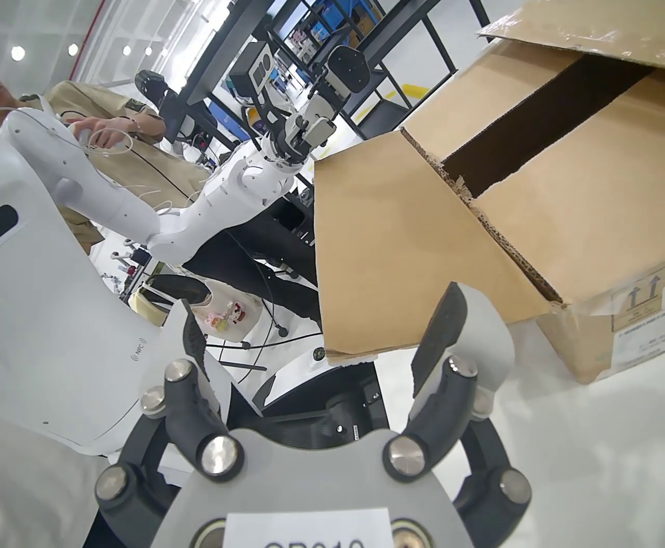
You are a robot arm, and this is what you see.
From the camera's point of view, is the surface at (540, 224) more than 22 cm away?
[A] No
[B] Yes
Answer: A
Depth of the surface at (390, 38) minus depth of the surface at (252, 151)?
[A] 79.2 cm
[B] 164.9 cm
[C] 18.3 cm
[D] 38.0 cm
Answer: C
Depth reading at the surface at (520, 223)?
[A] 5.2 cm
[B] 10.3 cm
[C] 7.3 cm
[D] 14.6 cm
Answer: D
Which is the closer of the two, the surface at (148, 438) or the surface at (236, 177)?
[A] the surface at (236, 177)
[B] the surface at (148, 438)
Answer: B
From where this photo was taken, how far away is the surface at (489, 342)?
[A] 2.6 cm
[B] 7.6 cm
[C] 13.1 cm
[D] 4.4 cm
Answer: B
